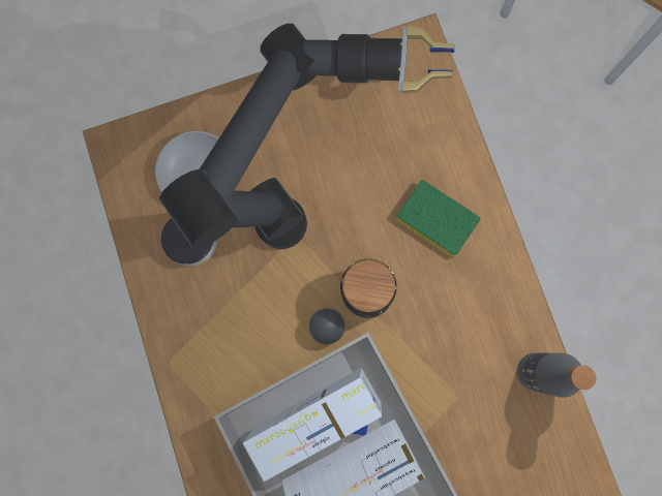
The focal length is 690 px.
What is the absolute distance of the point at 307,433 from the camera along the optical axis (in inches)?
37.71

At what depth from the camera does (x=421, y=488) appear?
105.5 cm

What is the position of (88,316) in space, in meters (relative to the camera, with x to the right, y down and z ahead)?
(-0.723, 0.205, 2.052)

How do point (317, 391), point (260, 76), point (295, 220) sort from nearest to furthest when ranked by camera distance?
point (260, 76) < point (295, 220) < point (317, 391)

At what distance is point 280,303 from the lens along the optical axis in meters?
1.11

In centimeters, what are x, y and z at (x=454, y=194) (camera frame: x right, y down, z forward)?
(20.2, -8.7, 112.4)

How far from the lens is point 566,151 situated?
6.783 ft

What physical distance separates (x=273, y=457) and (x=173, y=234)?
1.259ft

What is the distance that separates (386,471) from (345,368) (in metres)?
0.20

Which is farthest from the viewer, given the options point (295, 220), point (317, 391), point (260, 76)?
point (317, 391)

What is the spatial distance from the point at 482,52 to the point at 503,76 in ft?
0.33

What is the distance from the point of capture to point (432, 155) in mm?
1135

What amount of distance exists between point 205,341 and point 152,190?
0.876 feet

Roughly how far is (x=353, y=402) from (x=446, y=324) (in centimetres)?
22.6

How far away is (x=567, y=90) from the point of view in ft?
6.88

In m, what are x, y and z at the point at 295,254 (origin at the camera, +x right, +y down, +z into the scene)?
(-0.058, 0.011, 1.120)

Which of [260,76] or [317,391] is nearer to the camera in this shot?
[260,76]

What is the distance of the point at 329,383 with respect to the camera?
1.08 m

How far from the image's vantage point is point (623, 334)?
1.98 metres

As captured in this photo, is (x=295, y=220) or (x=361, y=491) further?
(x=295, y=220)

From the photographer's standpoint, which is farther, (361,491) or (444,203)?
(444,203)

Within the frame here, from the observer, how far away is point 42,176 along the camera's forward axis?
212.3 cm

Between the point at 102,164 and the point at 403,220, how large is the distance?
512 millimetres
